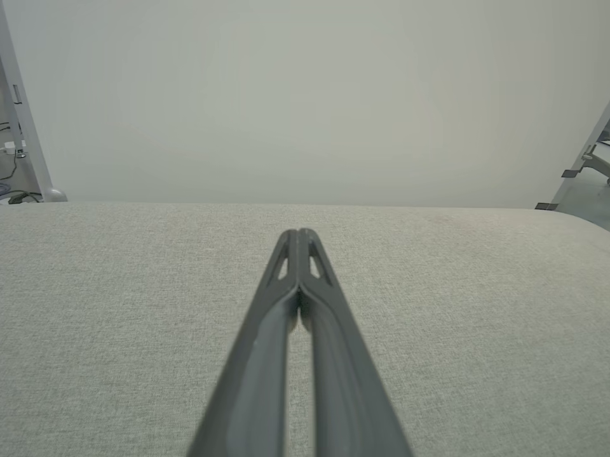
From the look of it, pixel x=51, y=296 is 25.7 centimeters from the camera.
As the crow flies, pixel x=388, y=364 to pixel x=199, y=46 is 55.9 centimeters.
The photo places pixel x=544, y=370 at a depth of 26.8 centimeters.
